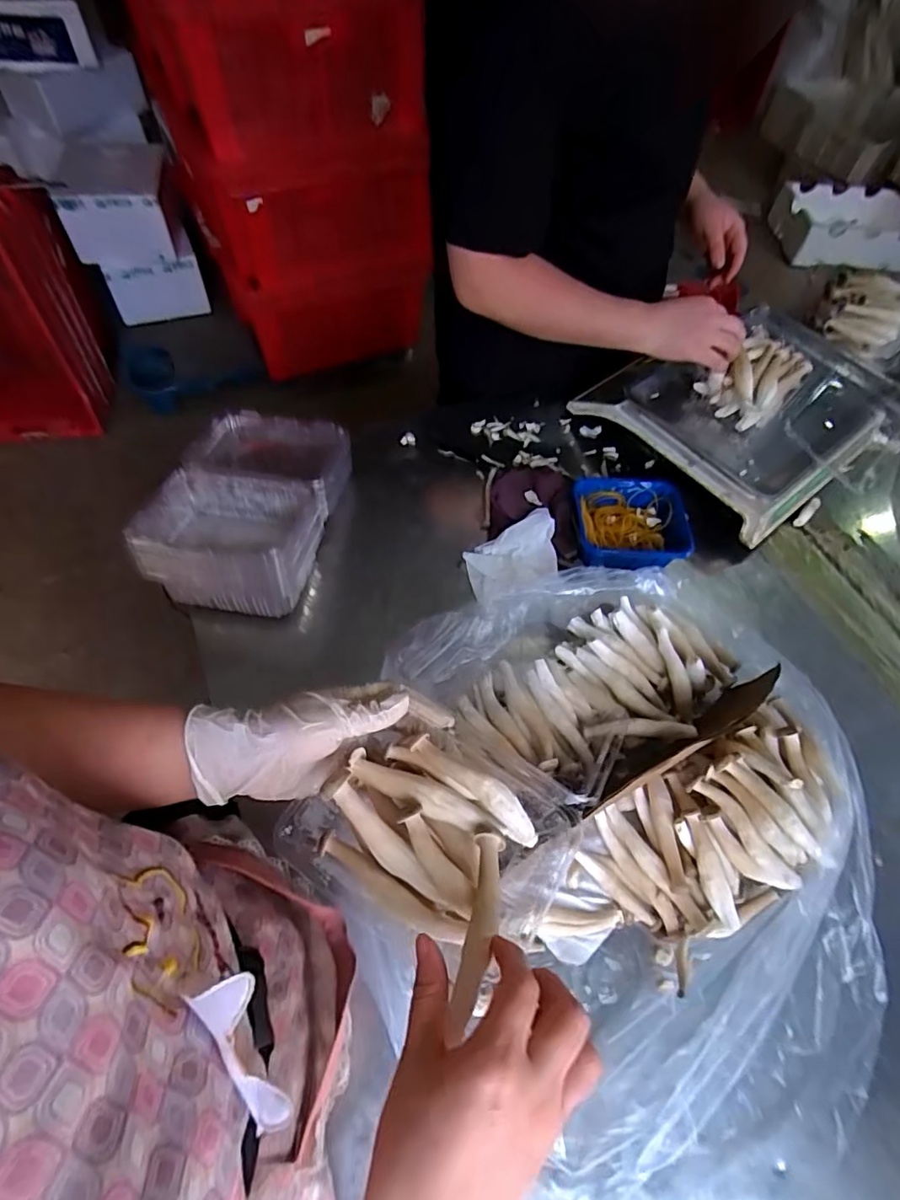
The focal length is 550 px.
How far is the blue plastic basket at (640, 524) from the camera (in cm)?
70.7
